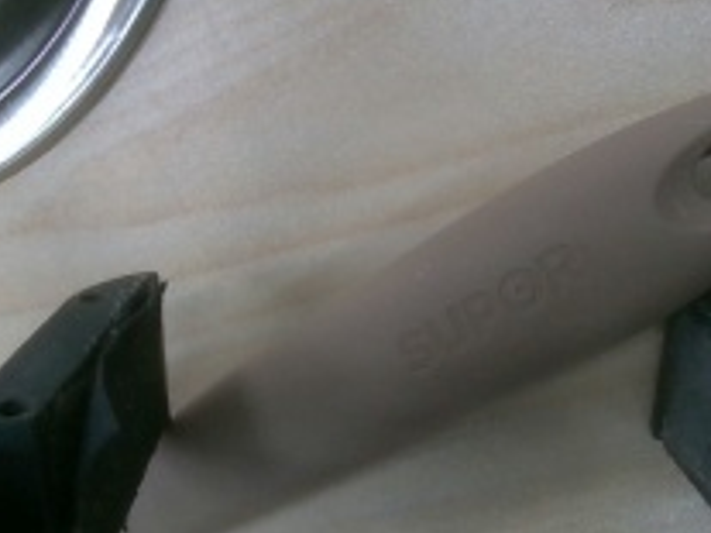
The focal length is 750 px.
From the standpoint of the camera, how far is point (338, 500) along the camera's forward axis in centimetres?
13.2

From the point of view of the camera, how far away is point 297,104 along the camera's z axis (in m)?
0.120

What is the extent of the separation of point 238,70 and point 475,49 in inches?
1.48

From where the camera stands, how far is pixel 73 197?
12.9cm

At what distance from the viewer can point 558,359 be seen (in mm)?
112

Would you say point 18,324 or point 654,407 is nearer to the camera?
point 654,407

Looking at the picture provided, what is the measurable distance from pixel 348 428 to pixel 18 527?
2.32 inches

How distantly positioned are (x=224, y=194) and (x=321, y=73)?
2.6cm

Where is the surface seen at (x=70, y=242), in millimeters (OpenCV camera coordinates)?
(-51, -4, 131)

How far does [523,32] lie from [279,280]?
0.181 feet

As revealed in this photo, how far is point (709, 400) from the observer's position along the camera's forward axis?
0.282 feet

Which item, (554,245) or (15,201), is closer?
(554,245)

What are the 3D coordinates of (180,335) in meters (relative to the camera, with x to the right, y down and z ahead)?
(-0.031, 0.012, 0.132)

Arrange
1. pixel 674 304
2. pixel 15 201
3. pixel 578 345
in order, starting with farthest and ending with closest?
1. pixel 15 201
2. pixel 578 345
3. pixel 674 304

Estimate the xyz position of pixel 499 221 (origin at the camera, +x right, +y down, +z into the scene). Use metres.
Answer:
(0.021, -0.006, 0.108)

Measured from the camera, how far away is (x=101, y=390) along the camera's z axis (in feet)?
0.261

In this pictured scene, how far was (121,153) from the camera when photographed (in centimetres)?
12.6

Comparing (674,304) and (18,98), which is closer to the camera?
(674,304)

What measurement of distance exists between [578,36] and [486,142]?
2.0 cm

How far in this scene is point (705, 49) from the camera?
0.357ft

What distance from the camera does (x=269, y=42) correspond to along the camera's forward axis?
0.389 feet

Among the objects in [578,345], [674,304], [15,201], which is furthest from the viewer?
[15,201]

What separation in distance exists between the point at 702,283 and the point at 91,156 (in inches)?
3.81
